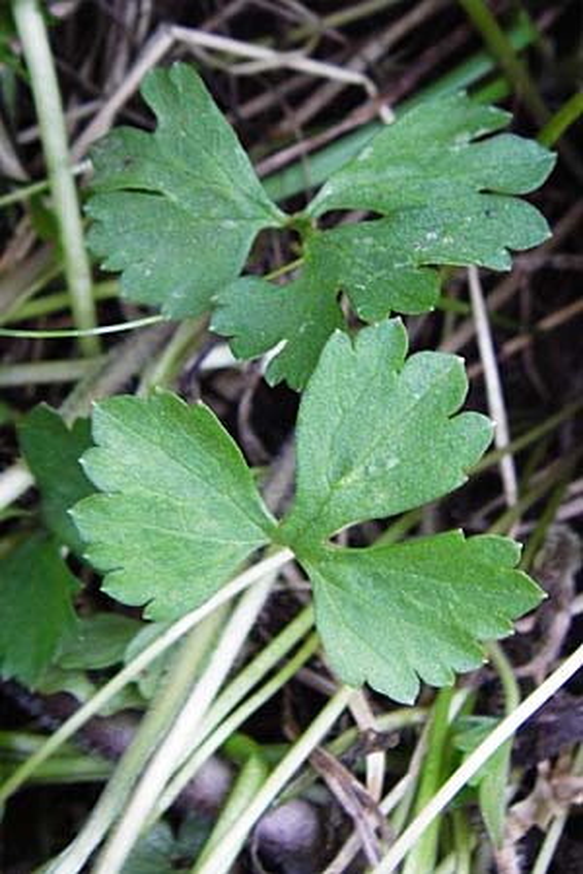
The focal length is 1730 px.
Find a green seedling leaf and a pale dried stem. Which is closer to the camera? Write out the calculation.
Green seedling leaf: pixel (401, 243), depth ≈ 16.9 cm
Pale dried stem: pixel (494, 389), depth ≈ 19.2 cm
Compare the depths: 16.9 < 19.2
Closer: green seedling leaf
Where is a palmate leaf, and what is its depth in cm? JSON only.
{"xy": [341, 484], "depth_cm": 16.2}
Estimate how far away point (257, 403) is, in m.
0.200
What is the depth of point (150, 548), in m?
0.161
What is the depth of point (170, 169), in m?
0.178
